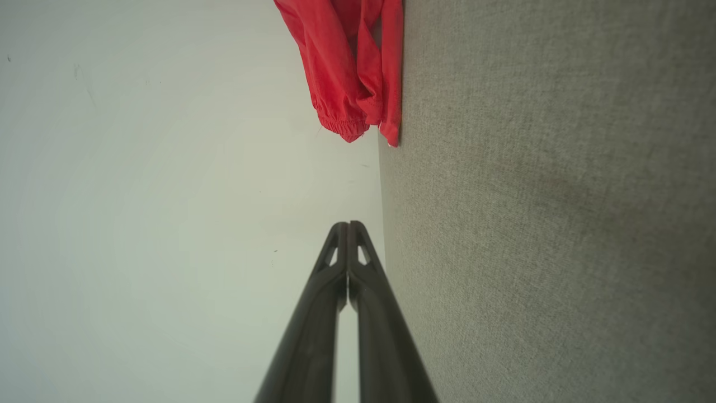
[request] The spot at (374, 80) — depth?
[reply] About 21.3 cm.
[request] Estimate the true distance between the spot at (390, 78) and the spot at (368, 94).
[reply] Around 2.2 cm.
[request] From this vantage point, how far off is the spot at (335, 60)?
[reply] It's 19.8 cm away.
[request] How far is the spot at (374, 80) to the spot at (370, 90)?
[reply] My estimate is 0.8 cm.
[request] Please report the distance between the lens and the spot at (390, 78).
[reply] Its depth is about 21.9 cm.
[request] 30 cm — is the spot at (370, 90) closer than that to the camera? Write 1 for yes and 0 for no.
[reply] 1
